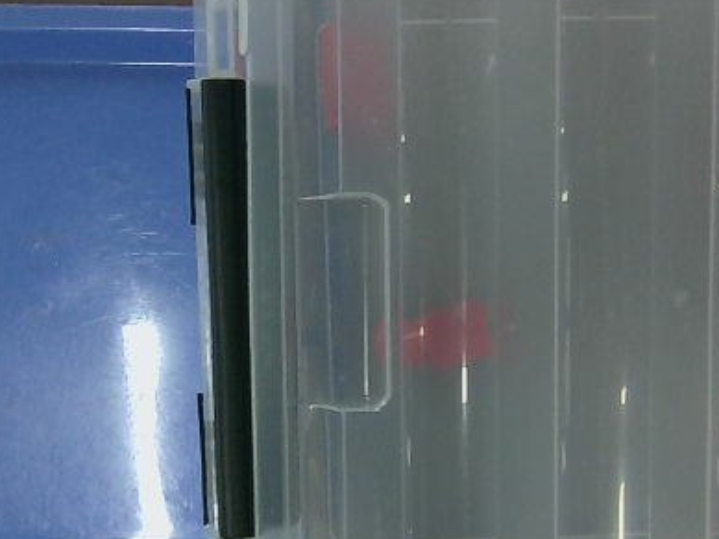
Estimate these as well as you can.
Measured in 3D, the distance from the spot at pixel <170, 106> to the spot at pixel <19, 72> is 8.8 cm.
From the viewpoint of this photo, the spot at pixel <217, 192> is 32.5 cm away.
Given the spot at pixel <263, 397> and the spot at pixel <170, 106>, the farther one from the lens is the spot at pixel <170, 106>.
